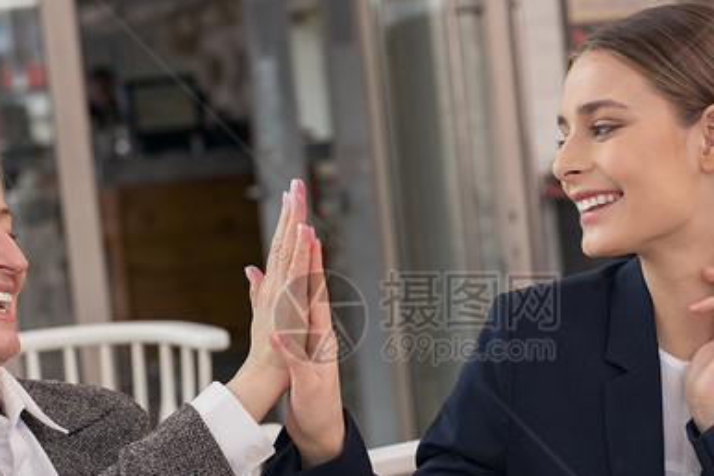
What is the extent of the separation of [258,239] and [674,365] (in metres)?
6.09

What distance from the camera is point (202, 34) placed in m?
7.71

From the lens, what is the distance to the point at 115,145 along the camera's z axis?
8.20m

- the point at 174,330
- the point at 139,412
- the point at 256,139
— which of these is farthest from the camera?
the point at 256,139

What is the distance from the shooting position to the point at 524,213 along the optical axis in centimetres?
465

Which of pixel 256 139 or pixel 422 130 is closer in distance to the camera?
pixel 422 130

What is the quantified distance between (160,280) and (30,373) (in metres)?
4.40

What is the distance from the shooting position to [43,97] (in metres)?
5.06

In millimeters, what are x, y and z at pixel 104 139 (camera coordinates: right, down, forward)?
(-1317, -509, 8281)

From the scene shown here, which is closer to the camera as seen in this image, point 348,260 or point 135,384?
point 135,384

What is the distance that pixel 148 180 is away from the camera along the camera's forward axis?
7.61 metres

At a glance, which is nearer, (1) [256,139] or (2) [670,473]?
(2) [670,473]

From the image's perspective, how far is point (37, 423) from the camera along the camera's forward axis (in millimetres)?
1543

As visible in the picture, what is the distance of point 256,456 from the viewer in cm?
128

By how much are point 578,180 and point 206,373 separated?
150 cm

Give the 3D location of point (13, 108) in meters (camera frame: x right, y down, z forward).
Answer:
(-1.09, -0.41, 5.06)

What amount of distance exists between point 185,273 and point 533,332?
614 centimetres

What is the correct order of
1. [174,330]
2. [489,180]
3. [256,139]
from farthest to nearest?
[256,139] → [489,180] → [174,330]

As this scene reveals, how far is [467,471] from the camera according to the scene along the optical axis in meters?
1.53

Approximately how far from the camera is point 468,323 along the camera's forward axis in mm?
2445

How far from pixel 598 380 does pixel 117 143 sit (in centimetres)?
692

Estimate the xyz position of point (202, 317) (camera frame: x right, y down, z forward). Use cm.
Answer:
(-75, 39, 759)

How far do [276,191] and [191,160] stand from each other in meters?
1.61
